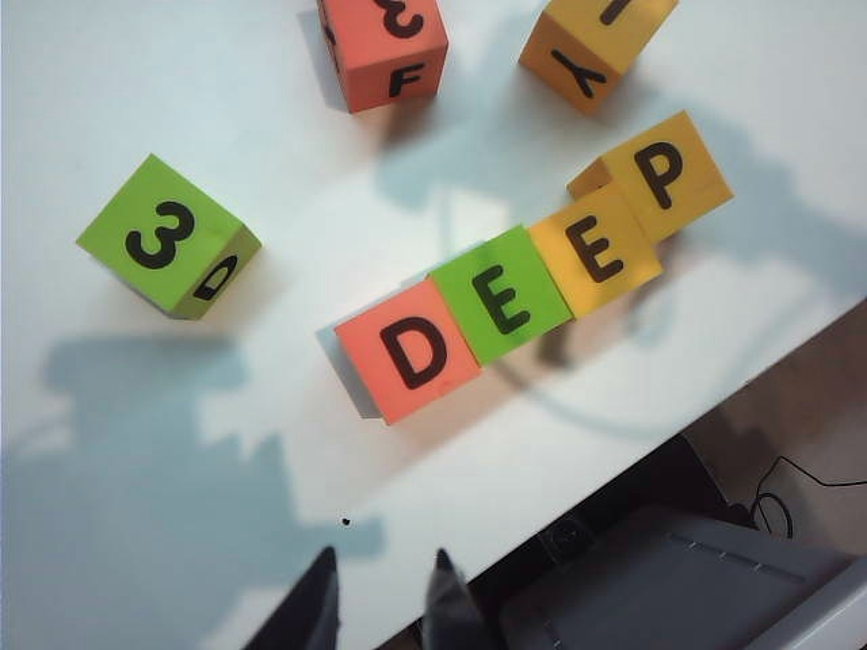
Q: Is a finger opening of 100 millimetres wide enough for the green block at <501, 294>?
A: Yes
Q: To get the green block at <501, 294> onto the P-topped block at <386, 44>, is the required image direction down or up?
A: Up
